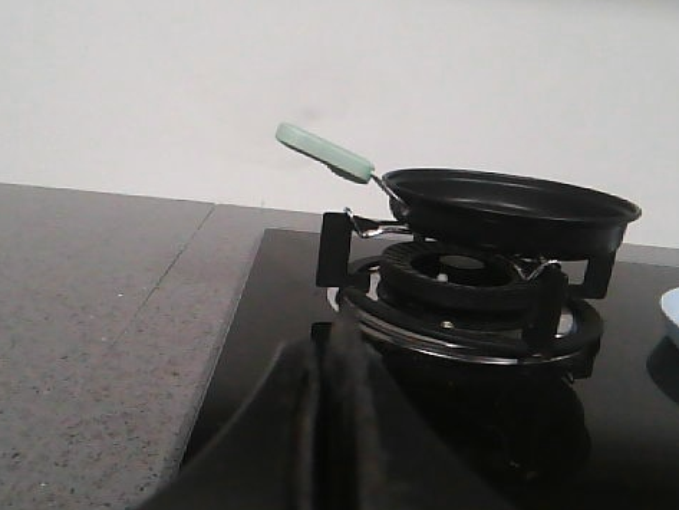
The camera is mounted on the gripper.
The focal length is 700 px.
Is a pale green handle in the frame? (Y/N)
Y.
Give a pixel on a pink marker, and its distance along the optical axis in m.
I don't see any pink marker in this image.
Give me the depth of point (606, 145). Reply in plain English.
It's roughly 0.733 meters from the lens.
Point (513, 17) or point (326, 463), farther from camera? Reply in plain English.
Point (513, 17), it's more distant.
